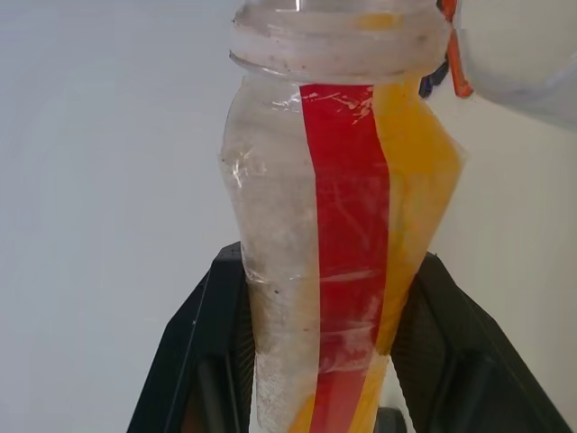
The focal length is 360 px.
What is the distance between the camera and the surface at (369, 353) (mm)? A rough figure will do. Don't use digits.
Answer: seventy-eight millimetres
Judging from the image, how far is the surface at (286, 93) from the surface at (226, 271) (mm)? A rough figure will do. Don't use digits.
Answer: thirty-six millimetres
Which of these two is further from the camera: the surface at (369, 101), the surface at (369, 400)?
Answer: the surface at (369, 400)
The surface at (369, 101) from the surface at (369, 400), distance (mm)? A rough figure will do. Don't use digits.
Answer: seventy-two millimetres
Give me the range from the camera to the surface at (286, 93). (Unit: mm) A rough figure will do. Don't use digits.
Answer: sixty-three millimetres
